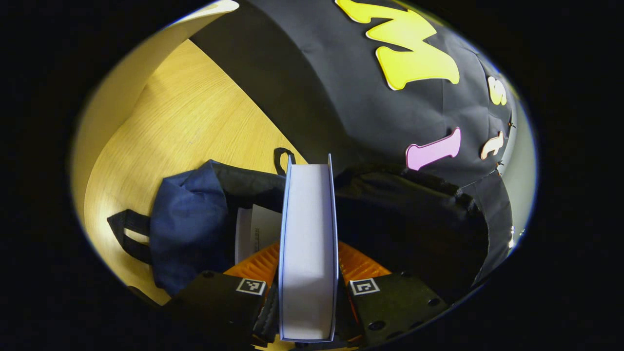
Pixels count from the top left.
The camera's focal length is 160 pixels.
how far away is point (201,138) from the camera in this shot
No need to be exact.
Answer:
Approximately 0.19 metres
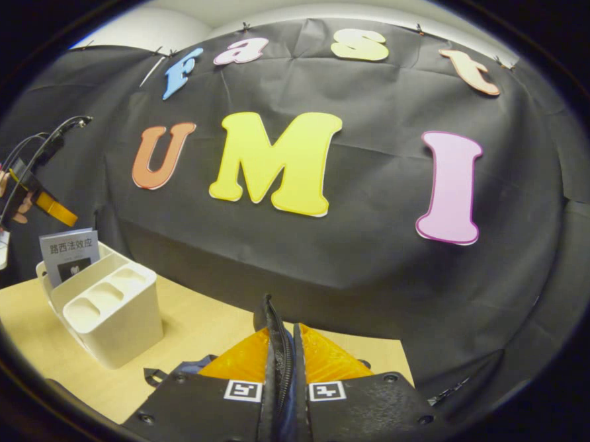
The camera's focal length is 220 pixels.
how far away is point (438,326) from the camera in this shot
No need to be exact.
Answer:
Approximately 0.44 metres
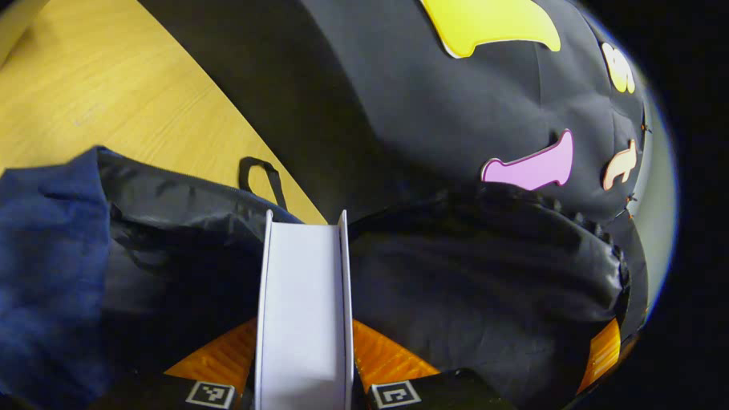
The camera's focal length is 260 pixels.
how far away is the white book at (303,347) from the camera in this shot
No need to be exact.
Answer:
Approximately 0.09 metres
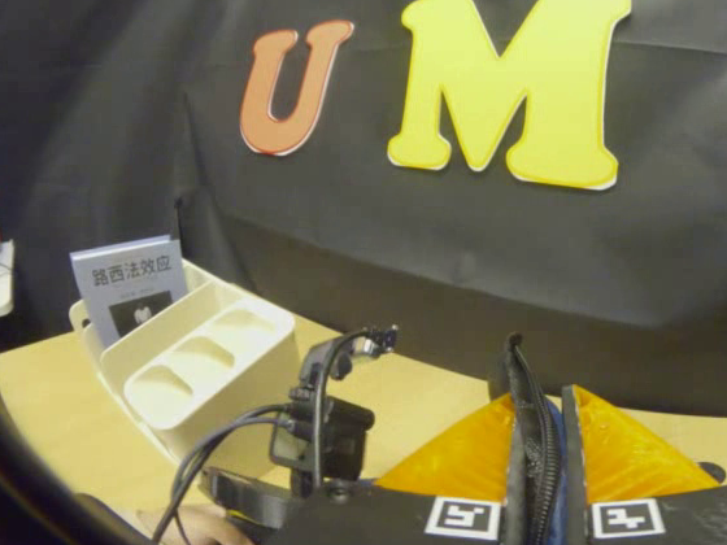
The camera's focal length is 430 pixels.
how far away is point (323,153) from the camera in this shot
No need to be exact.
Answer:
Approximately 0.73 metres
